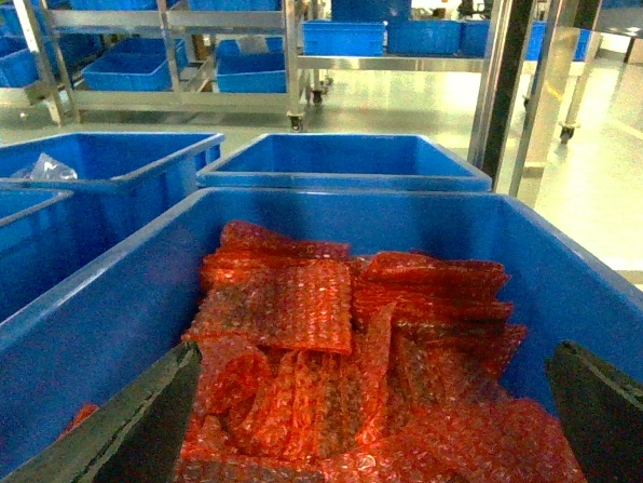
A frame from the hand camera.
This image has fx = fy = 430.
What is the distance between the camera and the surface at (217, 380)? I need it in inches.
The camera is 10.8 inches from the surface at (217, 380).
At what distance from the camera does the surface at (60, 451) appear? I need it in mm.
Somewhere near 65 millimetres.
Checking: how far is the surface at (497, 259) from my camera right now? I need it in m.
Estimated at 0.459 metres.
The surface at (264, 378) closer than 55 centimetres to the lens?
yes
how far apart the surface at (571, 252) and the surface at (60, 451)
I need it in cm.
Just about 34.2 centimetres.
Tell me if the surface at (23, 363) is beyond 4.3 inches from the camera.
yes
